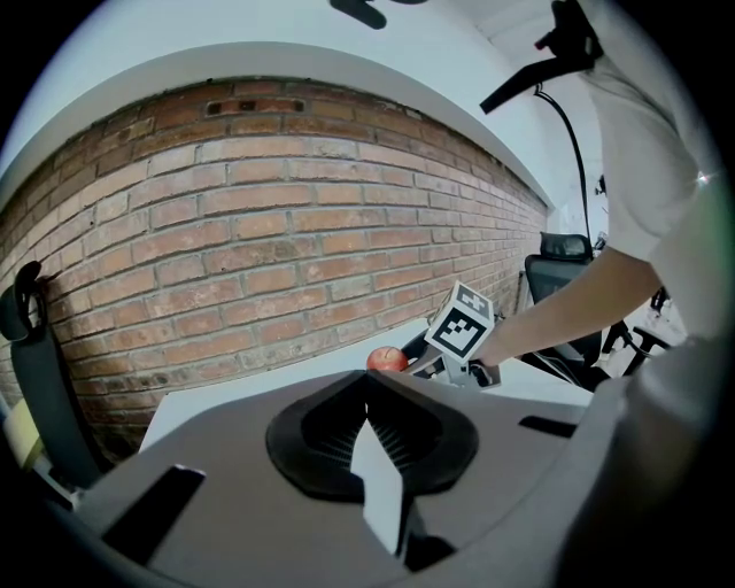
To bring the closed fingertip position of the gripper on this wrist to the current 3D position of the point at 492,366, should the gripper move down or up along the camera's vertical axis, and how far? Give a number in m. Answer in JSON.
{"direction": "down", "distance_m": 0.062}

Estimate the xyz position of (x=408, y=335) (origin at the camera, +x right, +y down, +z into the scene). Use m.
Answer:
(0.124, 0.134, 0.500)

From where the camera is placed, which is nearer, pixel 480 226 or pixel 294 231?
pixel 294 231

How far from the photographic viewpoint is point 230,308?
0.31 metres

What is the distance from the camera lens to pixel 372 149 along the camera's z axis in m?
0.38

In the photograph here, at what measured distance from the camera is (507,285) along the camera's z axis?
996 millimetres

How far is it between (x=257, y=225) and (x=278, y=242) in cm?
5.6

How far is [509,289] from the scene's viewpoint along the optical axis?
1.04m

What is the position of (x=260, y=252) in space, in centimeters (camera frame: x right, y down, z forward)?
(-22.0, -8.1, 32.2)

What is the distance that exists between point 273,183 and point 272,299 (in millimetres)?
249

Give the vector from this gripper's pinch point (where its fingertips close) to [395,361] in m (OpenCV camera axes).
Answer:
(0.043, 0.068, 0.177)

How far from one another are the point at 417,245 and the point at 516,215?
104.3cm

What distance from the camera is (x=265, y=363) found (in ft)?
1.20

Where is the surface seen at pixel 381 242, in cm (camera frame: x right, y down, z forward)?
(4.1, -13.0, 45.6)

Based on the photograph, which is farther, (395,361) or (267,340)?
(267,340)

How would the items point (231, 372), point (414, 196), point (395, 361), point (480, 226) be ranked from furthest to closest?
1. point (480, 226)
2. point (414, 196)
3. point (231, 372)
4. point (395, 361)

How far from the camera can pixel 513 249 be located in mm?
970

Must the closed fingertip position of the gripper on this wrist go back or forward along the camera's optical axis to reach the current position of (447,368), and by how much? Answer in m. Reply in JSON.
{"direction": "forward", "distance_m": 0.099}

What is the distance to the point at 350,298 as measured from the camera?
0.45 metres

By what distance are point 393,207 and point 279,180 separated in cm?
29.4

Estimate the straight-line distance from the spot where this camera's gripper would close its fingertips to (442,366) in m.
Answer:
0.16

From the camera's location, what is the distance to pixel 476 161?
0.60 meters

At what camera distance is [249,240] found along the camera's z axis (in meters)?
0.31

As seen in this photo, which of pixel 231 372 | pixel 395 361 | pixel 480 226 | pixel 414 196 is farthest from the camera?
pixel 480 226

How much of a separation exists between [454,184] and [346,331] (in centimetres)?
64.5

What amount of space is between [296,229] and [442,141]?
1.994 ft

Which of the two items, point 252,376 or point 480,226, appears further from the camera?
point 480,226
